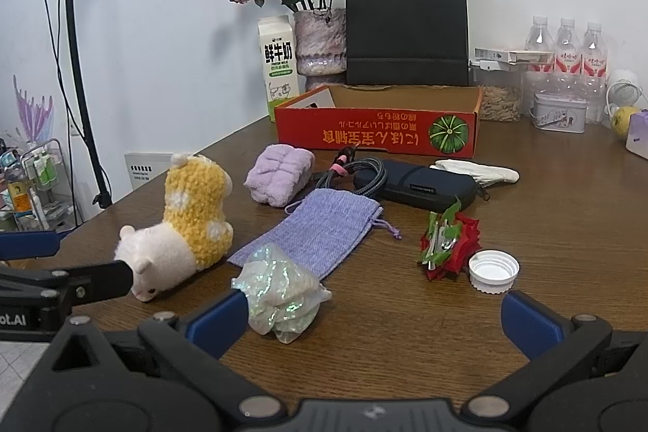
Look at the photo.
width across the purple cloth at pixel (280, 171) - 65 mm
the purple cloth at pixel (280, 171)/the red cardboard box farther from lens - the red cardboard box
